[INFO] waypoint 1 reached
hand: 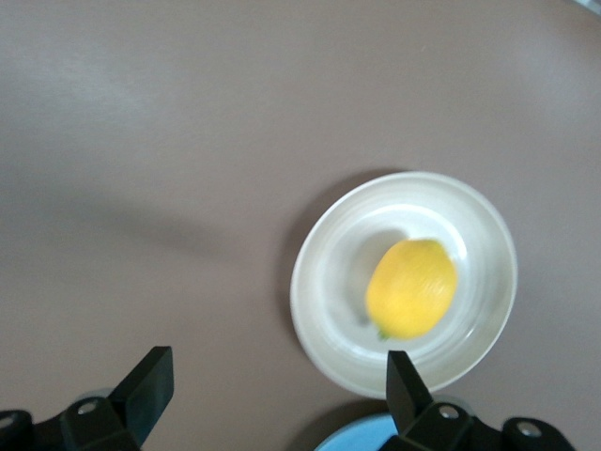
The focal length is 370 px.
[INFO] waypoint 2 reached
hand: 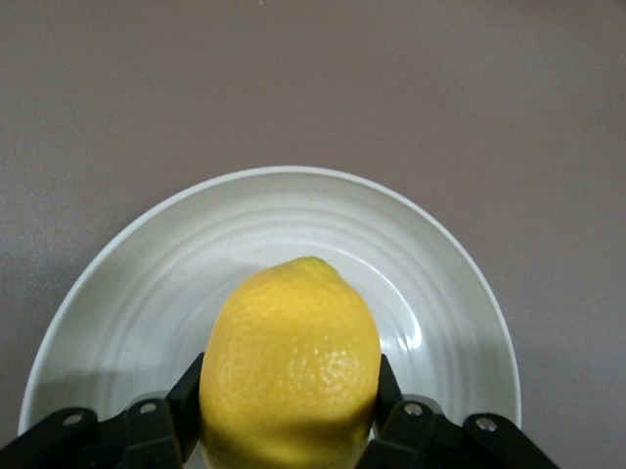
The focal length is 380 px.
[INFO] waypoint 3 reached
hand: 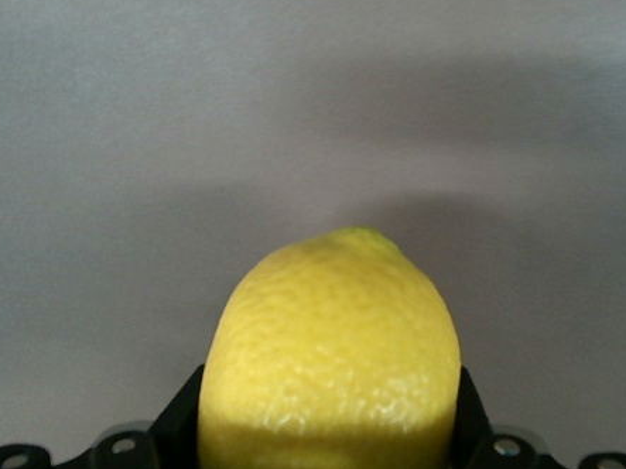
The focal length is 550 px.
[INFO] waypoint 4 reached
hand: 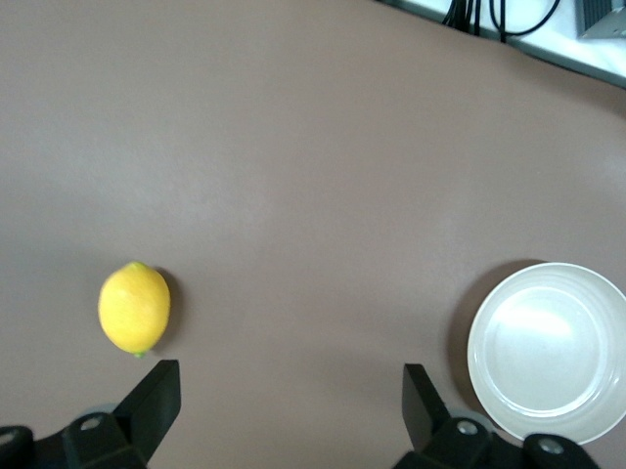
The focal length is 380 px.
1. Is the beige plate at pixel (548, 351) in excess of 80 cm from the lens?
Nope.
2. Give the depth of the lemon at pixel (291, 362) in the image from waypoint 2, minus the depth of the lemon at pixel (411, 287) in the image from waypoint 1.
-15.5 cm.
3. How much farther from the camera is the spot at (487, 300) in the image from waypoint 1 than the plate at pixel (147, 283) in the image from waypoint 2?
17.9 cm.
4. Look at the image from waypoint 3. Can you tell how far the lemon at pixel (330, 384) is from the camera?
10.9 cm.
